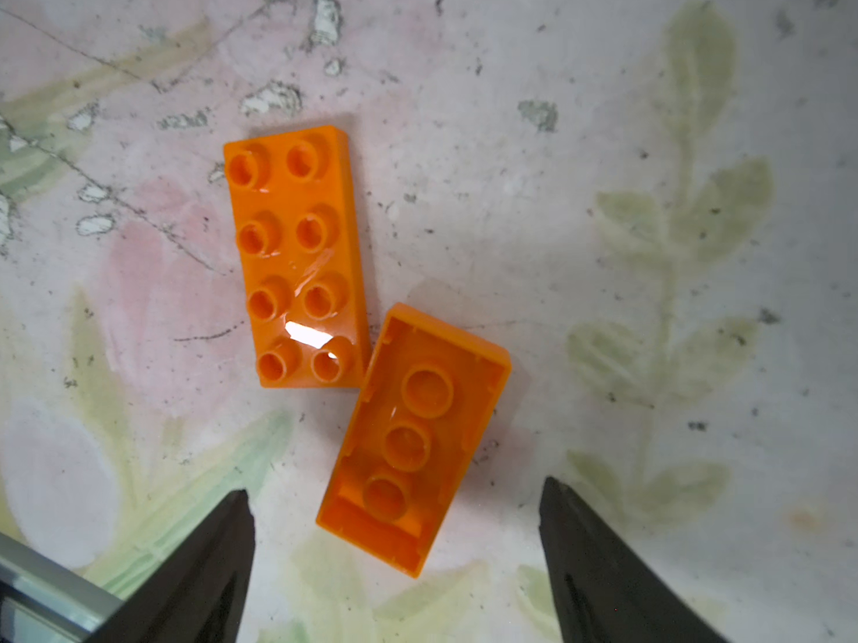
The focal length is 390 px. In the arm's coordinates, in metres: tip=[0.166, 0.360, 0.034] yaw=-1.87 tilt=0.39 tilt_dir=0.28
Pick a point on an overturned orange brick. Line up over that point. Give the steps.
Overturned orange brick: at (416, 440)
Where the gripper would land: (405, 484)
Gap right in the image ≈ 0.003 m
Gap up in the image ≈ 0.011 m
Image right, in the arm's axes = (cos(yaw), sin(yaw)) = (cos(-1.87), sin(-1.87)) = (-0.295, -0.956)
Image up, in the arm's axes = (-sin(yaw), cos(yaw)) = (0.956, -0.295)
Move = gap right · image right + gap up · image up = 0.003 · (-0.295, -0.956) + 0.011 · (0.956, -0.295) = (0.010, -0.006) m
Target = tip + move = (0.166, 0.360) + (0.010, -0.006) = (0.176, 0.354) m
Distance to move = √(0.010² + (-0.006)²) = 0.012 m
Lined up before moving (within 0.02 m)? 0.012 < 0.02, so yes
